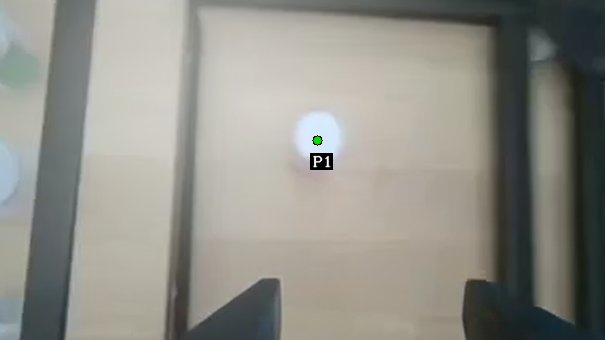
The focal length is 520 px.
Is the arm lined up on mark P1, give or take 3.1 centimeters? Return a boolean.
True
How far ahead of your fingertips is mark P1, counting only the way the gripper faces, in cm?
17 centimeters.
